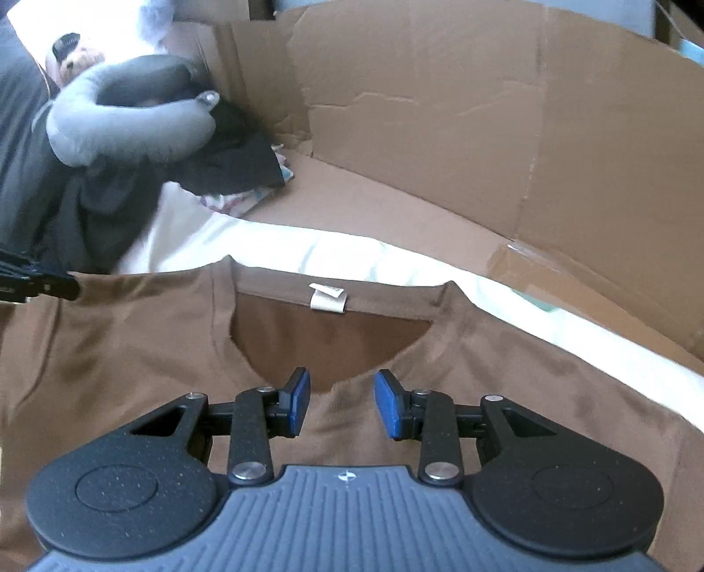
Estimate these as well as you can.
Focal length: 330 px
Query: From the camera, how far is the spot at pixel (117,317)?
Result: 24 centimeters, roughly.
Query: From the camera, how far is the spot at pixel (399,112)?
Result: 28 centimeters, roughly.
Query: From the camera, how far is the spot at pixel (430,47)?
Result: 21 centimeters, roughly.
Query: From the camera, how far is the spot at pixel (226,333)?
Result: 22 centimeters, roughly.
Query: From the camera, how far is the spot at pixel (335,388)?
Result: 19 centimeters, roughly.
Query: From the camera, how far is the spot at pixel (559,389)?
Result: 17 centimeters, roughly.
